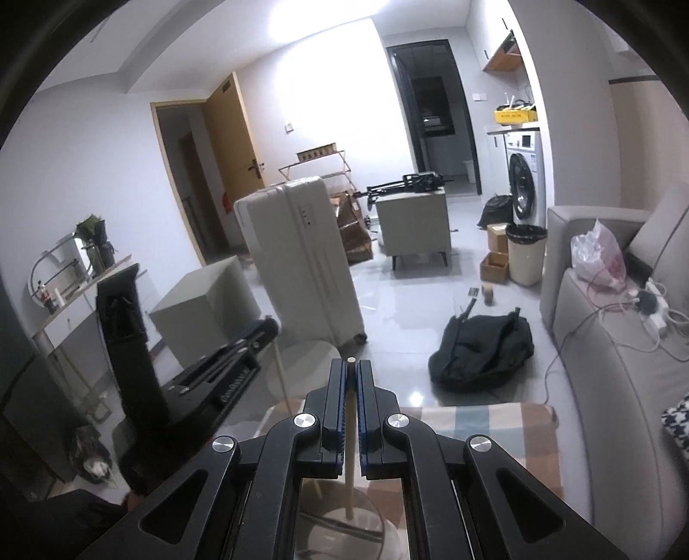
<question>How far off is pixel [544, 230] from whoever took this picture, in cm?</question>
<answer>~109.1 centimeters</answer>
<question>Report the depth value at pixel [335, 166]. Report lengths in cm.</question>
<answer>~235.6 centimeters</answer>
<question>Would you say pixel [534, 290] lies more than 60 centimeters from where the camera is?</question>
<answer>yes</answer>
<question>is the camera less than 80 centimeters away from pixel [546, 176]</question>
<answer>no</answer>
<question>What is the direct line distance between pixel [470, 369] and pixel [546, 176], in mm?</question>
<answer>~1176 millimeters</answer>
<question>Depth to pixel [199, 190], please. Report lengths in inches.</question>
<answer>~125.5 inches</answer>
